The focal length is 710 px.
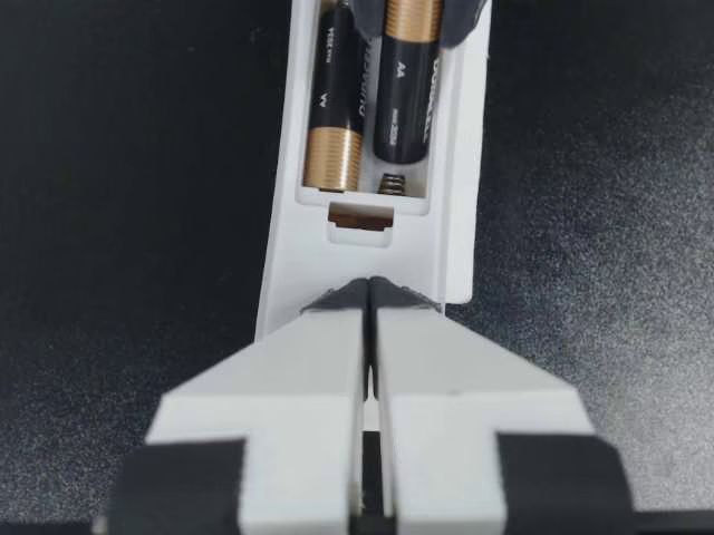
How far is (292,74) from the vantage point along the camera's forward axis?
181 millimetres

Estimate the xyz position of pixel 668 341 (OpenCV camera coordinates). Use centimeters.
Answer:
(7.7, 2.1, 18.9)

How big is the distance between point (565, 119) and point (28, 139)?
5.66 inches

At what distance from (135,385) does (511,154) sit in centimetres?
11.6

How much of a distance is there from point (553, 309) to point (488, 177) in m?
0.04

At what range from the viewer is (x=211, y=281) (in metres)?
0.19

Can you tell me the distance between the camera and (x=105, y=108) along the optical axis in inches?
7.49

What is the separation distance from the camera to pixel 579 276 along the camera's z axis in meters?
0.19

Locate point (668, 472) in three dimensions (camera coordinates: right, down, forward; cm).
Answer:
(7.6, 5.5, 18.6)

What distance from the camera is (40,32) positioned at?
0.19 meters

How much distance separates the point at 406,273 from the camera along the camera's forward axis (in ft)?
0.57

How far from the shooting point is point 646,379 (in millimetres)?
188

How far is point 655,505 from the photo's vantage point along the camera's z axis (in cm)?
18.5

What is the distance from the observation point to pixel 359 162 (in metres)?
0.18

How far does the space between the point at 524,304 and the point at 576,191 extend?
34 mm

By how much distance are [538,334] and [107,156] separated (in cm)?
12.4

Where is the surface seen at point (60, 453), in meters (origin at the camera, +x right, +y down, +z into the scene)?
(-0.082, 0.049, 0.184)

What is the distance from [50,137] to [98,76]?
2.1 centimetres
